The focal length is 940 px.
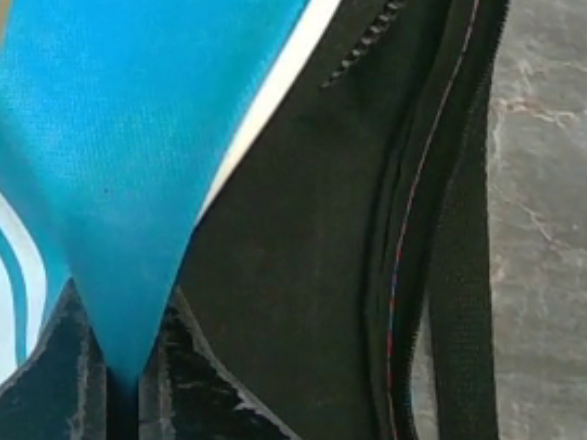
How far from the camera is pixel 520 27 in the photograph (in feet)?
1.15

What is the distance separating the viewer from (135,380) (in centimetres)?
10.2

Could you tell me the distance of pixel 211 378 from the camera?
102mm

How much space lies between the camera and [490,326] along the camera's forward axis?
0.33m

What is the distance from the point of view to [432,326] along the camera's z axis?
0.32 meters

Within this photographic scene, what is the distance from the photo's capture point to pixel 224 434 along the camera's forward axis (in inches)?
3.41
